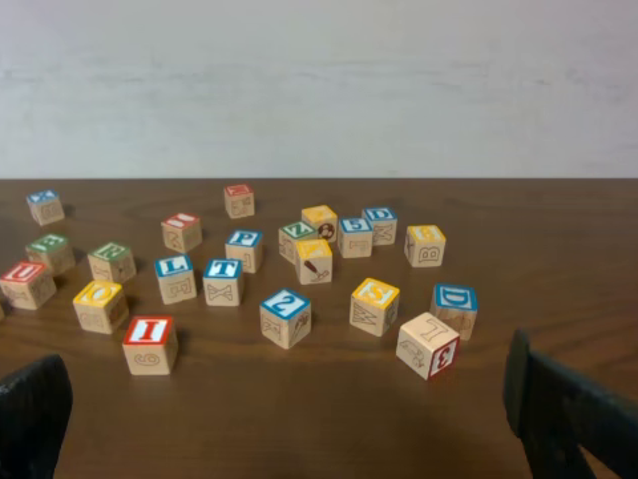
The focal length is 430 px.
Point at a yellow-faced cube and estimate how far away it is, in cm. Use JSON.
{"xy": [375, 298], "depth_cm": 34.2}
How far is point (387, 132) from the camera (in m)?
0.59
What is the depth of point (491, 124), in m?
0.58
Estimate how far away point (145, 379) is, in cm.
31.4
